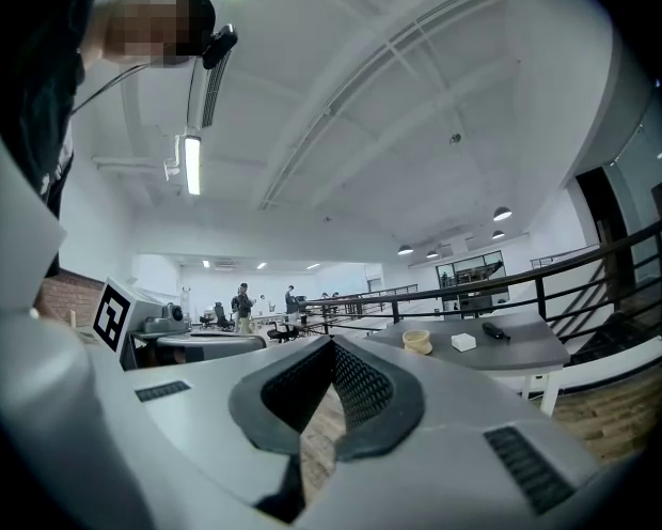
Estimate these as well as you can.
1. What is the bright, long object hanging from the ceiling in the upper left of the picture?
It is a lit tube-style ceiling light.
2. Along the viewing direction, how far away is point (470, 296)? Round it. Reply in plain English.
Its depth is about 682 cm.
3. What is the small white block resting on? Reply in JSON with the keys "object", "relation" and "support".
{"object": "small white block", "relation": "on", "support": "grey table"}
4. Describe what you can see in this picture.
A wide-angle view past your gripper shows a large white room with a grey table holding a few small items, a dark railing, ceiling lights, a person close by at the upper left and other people in the background.
5. Estimate how far point (469, 357) lies from point (195, 191) in the physical scene. Round it. Reply in plain English.
Around 355 cm.
6. Which is farther away in this picture, point (282, 191) or the point at (462, 340)? Reply in plain English.
I think point (282, 191).
7. Measure how far the point at (462, 340) and point (452, 152) are from each other. Round it. Reply in plain English.
It's about 393 cm.
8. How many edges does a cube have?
A cube has twelve edges.
